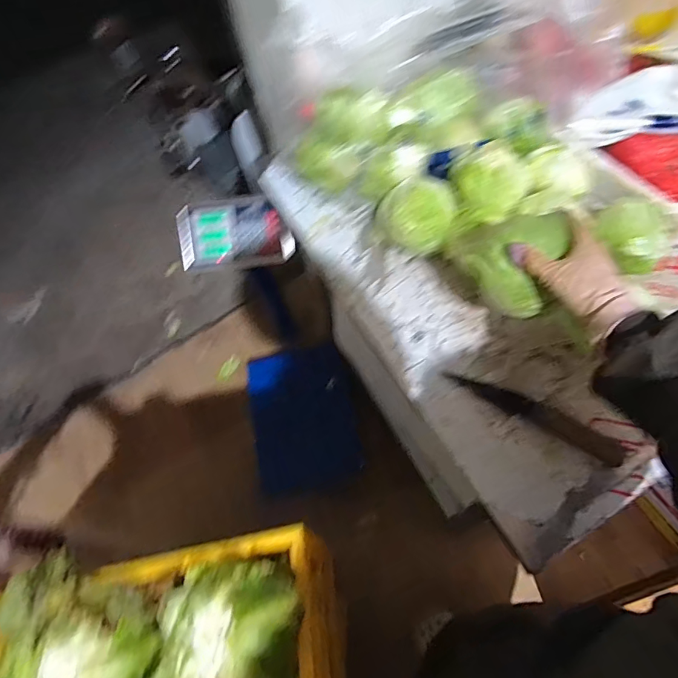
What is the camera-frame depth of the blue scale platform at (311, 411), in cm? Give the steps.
Opposite edges: (294, 347), (314, 491)
Physical size parallel to the image plane ≈ 38.8 cm
Size in the image = √((314 - 294)² + (491 - 347)²) = 145 px
Focal length ≈ 450 px
Distance from the camera = focal length × physical size / size in the image = 450 × 38.8 / 145 = 120.4 cm
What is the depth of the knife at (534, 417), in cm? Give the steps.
Opposite edges: (445, 372), (624, 462)
Physical size parallel to the image plane ≈ 25.2 cm
Size in the image = √((624 - 445)² + (462 - 372)²) = 200 px
Distance from the camera = focal length × physical size / size in the image = 450 × 25.2 / 200 = 56.7 cm
